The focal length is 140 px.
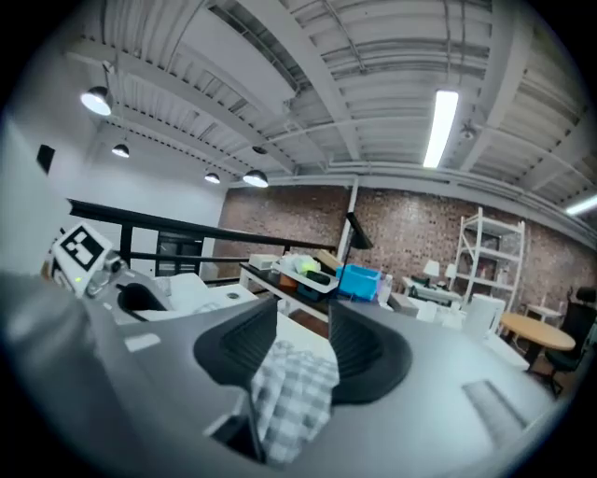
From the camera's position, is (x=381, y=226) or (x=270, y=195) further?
(x=270, y=195)

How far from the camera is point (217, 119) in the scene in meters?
1.890

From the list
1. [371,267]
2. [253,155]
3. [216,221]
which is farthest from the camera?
[216,221]

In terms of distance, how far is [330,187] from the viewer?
126.27 inches

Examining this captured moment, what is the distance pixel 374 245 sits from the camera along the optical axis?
2.486m

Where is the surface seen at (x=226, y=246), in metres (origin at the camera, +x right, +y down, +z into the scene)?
(-3.097, 0.597, 5.428)

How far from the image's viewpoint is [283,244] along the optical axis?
1.521 meters

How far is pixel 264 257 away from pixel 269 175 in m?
4.211

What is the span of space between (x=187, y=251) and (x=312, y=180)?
601.2 cm

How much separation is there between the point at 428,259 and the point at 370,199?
156.2cm

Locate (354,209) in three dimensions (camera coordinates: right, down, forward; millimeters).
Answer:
(1129, -479, 2810)

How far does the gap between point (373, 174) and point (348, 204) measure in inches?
33.57

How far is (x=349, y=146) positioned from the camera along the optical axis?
208.5 centimetres

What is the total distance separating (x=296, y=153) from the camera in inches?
127.74

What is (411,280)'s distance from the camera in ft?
5.715

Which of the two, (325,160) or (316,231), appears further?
(316,231)

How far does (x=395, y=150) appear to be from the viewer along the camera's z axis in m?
2.080

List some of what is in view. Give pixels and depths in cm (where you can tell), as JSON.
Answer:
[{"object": "blue box", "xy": [359, 279], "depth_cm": 86.0}, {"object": "checked pillowcase", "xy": [293, 397]}]
